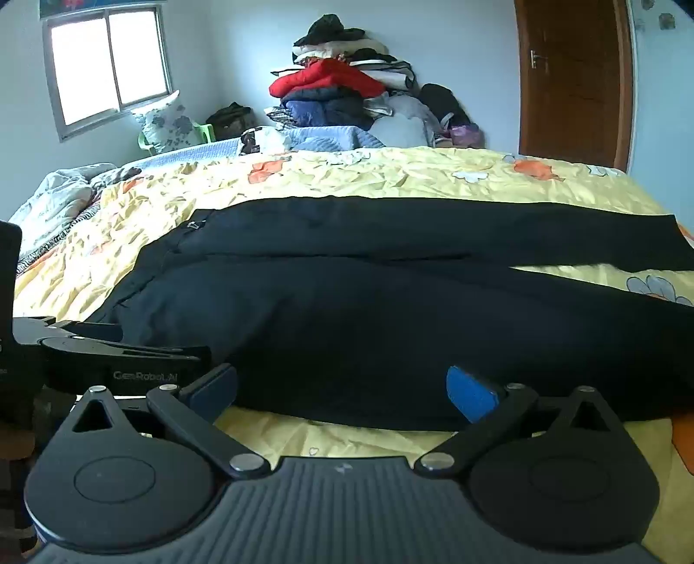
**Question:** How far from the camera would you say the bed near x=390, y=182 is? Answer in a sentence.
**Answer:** The depth of the bed near x=390, y=182 is 510 mm.

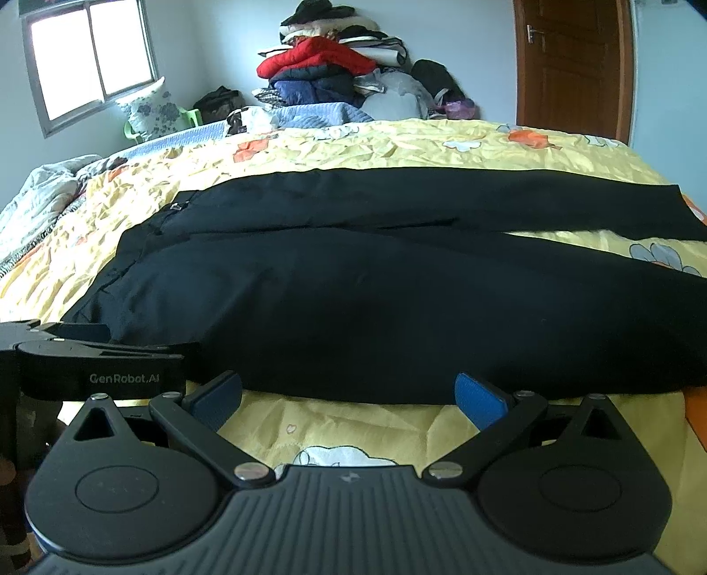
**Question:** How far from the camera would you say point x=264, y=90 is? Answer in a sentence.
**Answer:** The depth of point x=264, y=90 is 1696 mm.

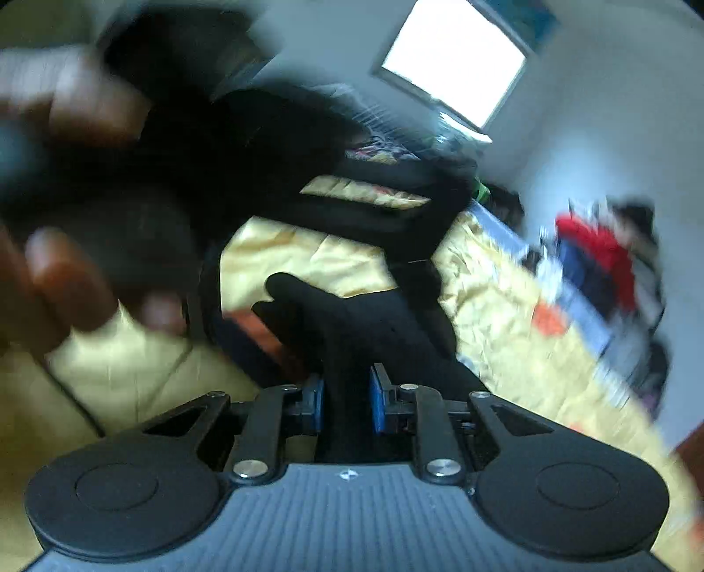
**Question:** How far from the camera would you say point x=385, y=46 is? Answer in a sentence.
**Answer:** The depth of point x=385, y=46 is 1632 mm.

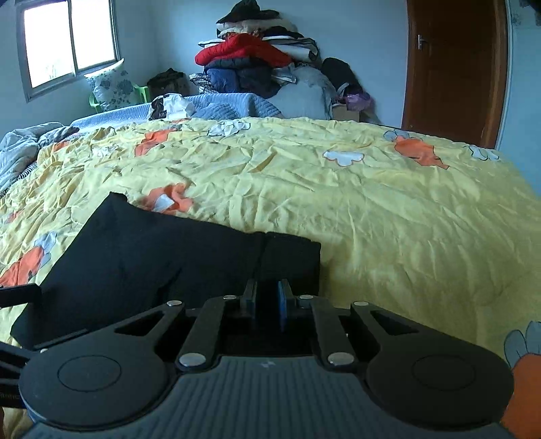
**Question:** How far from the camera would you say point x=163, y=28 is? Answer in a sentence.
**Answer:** The depth of point x=163, y=28 is 2016 mm.

